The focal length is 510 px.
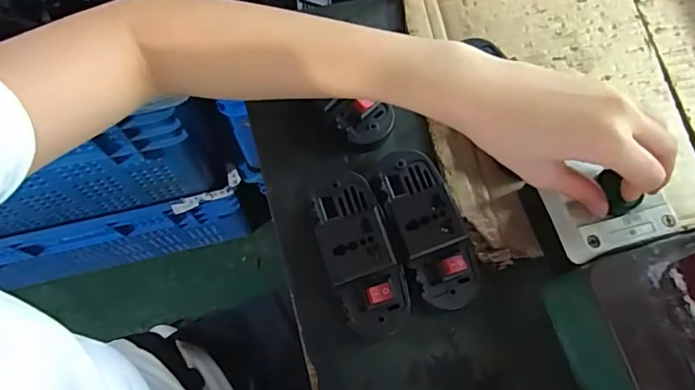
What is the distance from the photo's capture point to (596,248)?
310 mm

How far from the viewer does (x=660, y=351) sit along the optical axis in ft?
0.92

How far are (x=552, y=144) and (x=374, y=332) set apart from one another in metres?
0.16

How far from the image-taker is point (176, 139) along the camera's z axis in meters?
0.64

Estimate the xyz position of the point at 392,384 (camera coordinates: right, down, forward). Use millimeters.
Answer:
(29, 123, 334)

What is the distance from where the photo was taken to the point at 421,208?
0.34 meters

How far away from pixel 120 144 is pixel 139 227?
0.31 meters

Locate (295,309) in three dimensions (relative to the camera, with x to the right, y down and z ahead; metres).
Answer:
(-0.035, 0.077, 0.347)

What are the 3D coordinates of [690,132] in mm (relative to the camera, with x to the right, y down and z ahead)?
(268, -49, 401)

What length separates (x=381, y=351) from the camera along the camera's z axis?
340 mm

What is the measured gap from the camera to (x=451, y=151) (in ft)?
1.27

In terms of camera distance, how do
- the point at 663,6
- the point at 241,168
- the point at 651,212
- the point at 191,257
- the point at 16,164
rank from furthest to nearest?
the point at 191,257 → the point at 241,168 → the point at 663,6 → the point at 651,212 → the point at 16,164

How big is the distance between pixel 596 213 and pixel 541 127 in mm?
78

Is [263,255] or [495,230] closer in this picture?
[495,230]

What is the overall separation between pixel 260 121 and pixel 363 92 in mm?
109

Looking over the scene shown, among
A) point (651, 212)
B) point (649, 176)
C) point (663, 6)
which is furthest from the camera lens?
point (663, 6)

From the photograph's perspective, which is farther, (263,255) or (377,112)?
(263,255)

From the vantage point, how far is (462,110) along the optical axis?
28.3 cm

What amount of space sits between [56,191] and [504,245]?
617 millimetres

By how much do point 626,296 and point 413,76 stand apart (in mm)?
174

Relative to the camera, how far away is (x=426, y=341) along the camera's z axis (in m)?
0.34

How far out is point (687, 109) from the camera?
404 millimetres

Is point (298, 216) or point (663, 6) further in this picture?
point (663, 6)
